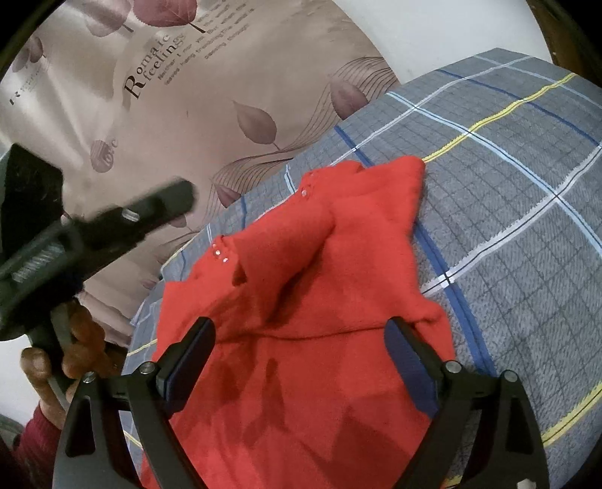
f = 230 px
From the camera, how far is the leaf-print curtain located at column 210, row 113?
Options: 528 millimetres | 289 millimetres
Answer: 289 millimetres
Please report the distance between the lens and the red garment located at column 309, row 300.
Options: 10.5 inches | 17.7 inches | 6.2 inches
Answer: 6.2 inches
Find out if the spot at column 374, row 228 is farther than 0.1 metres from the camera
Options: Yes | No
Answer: Yes
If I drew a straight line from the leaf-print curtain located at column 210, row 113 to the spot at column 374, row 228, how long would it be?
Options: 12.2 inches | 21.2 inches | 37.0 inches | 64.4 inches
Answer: 12.2 inches
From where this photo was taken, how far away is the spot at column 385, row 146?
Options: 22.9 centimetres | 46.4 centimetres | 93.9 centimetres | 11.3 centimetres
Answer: 22.9 centimetres
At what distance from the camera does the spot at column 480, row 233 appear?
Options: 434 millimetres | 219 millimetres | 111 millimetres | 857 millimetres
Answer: 111 millimetres
